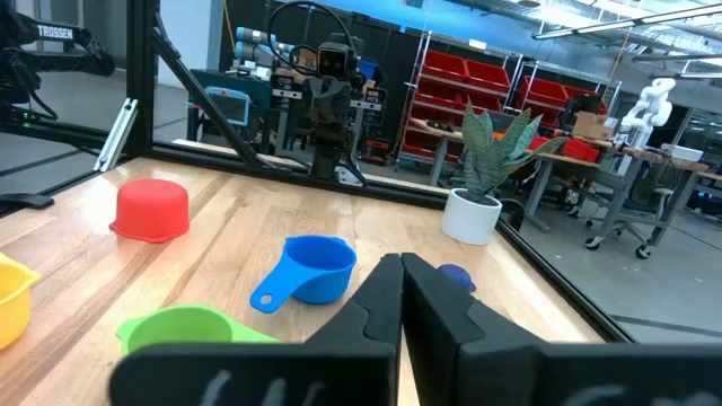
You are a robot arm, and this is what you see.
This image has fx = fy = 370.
- Is the statement 'the yellow cup @ x=18, y=277 is to the right of the gripper, as the camera sees it' false or true?
a) false b) true
- a)
- Measuring sideways from the yellow cup @ x=18, y=277, which edge of the frame, right or left, could a ruler reach only in the longest distance?
a) right b) left
- a)
- Would lifting the red bowl @ x=151, y=212 straight up in the picture leave it on the right side of the image?
a) no b) yes
- a)
- Would the right arm have the shorter reach to the red bowl @ x=151, y=212, if arms stood at the photo's left and right edges?
a) no b) yes
- a)
